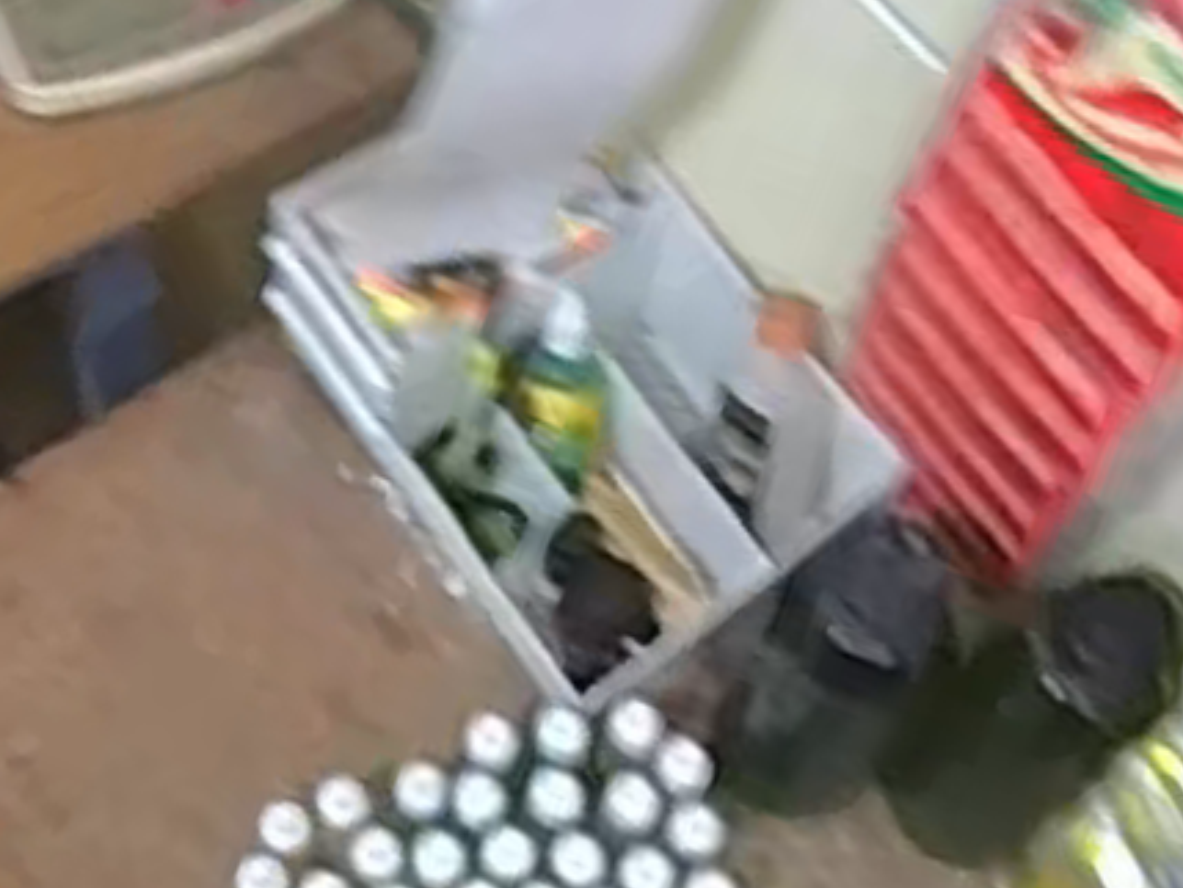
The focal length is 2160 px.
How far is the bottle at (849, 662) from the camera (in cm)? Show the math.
Endpoints: (917, 520), (751, 811)
Actual span ≈ 12.2 cm
Apparent span = sqrt((917 - 751)^2 + (811 - 520)^2) = 335 px
Distance = focal length * actual span / apparent span = 2160 * 12.2 / 335 = 78.7 cm
